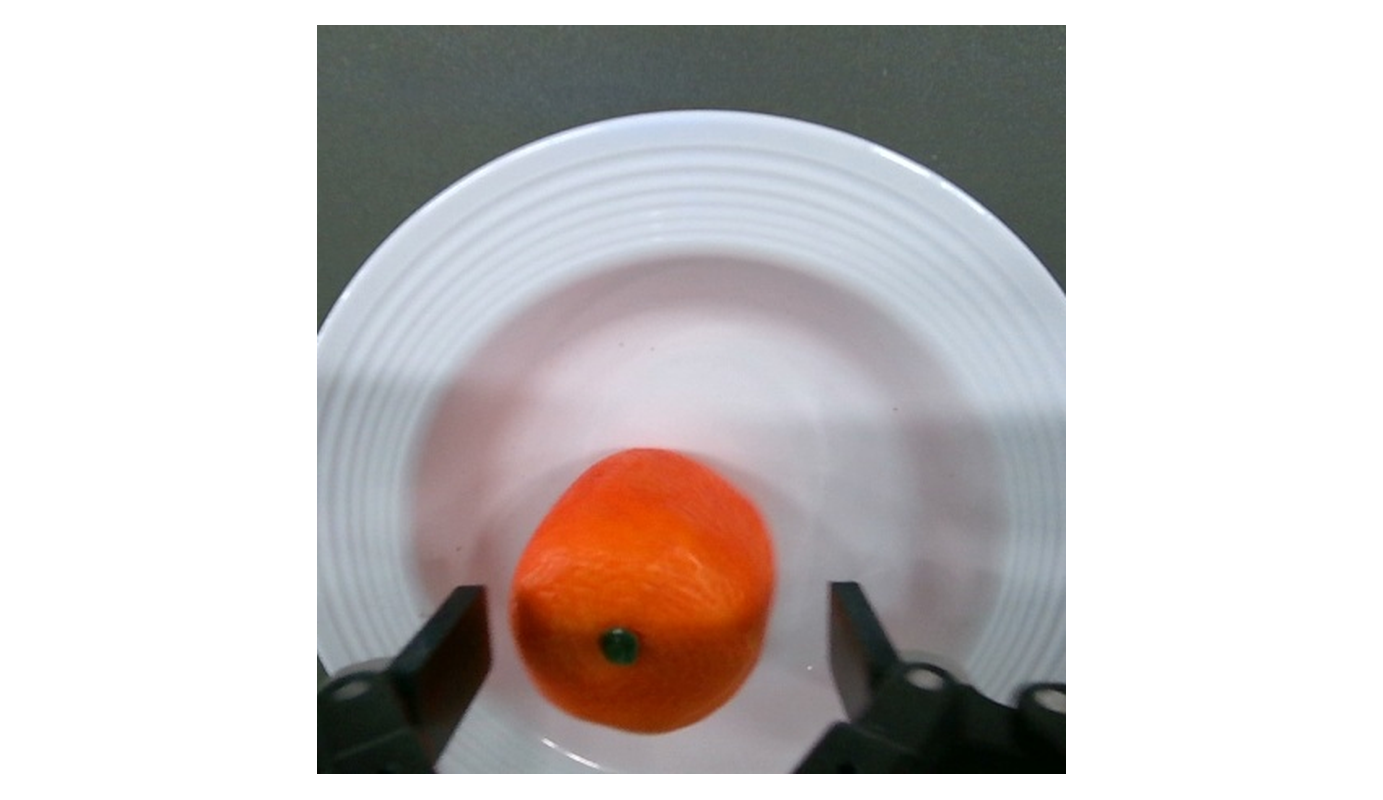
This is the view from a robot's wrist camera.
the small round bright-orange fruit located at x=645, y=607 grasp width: 0.060 m
